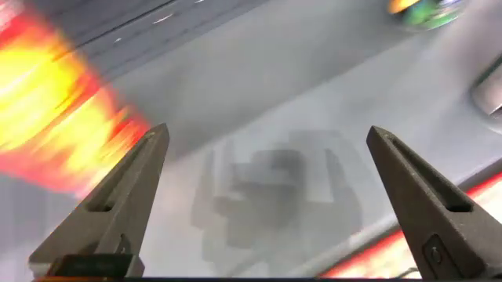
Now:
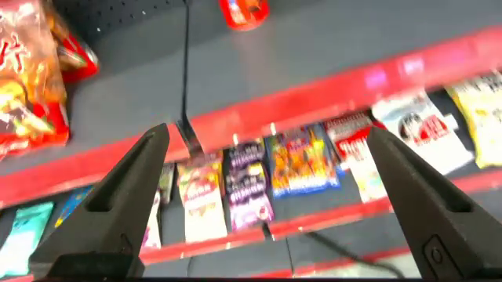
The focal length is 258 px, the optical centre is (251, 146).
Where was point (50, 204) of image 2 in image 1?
out of view
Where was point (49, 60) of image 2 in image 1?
out of view
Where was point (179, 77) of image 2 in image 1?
out of view
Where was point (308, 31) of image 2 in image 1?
[230, 198]
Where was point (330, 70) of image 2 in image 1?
out of view
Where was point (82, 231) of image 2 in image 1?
on the gripper
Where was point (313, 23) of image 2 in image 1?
[233, 180]
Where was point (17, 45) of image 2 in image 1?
out of view
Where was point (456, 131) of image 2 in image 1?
hidden
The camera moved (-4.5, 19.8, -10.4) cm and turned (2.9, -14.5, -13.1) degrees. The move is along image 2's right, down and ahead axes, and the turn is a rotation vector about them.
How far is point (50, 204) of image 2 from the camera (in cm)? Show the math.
Same point in image 1: out of view, so can't triangulate
Depth ~ 84.5 cm
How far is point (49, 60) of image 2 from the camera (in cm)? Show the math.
Same point in image 1: out of view, so can't triangulate
Depth ~ 38.2 cm
